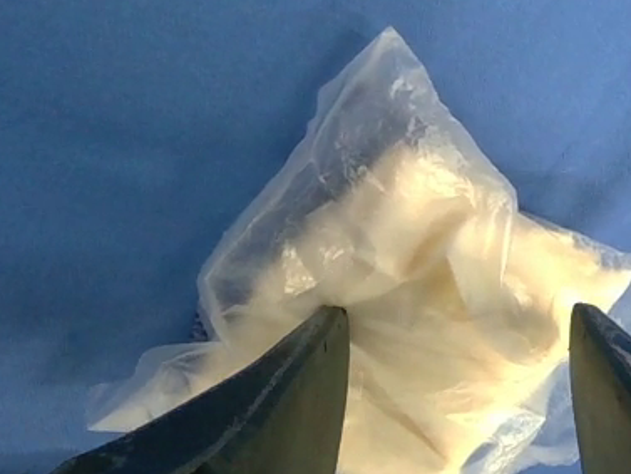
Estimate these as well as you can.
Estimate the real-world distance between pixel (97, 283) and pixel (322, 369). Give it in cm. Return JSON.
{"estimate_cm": 4.4}
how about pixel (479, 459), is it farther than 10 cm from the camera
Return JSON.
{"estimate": true}
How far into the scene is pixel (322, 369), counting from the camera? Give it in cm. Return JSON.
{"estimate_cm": 12.0}
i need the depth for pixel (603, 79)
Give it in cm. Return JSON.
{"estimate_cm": 14.5}
